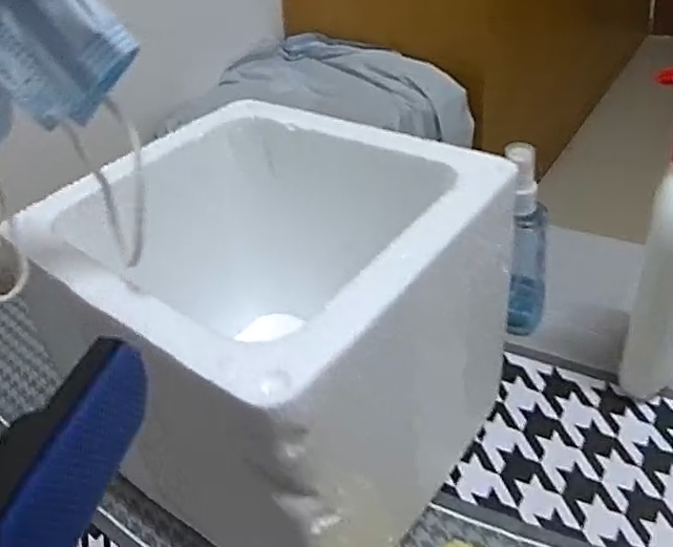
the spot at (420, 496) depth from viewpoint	30 centimetres
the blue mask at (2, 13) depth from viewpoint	17 centimetres
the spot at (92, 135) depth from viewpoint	127 centimetres
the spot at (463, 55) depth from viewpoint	140 centimetres
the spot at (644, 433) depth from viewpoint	34 centimetres
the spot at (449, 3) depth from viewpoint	134 centimetres
